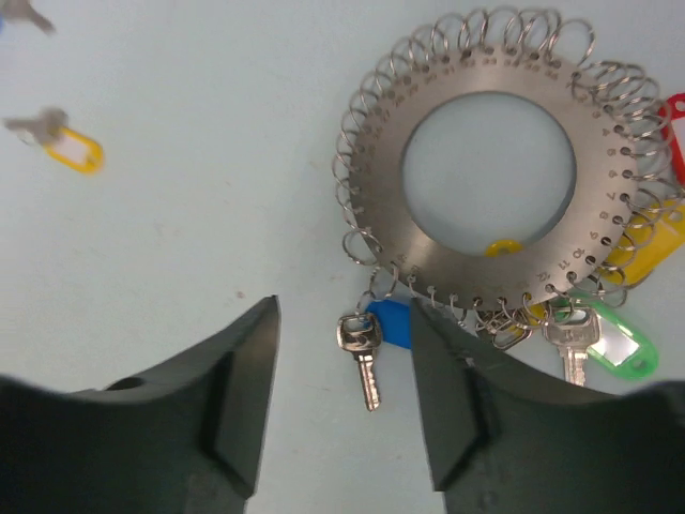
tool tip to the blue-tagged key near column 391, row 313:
0.082 metres
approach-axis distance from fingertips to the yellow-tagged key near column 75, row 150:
0.159 metres
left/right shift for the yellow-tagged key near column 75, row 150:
Left: 0.187 metres
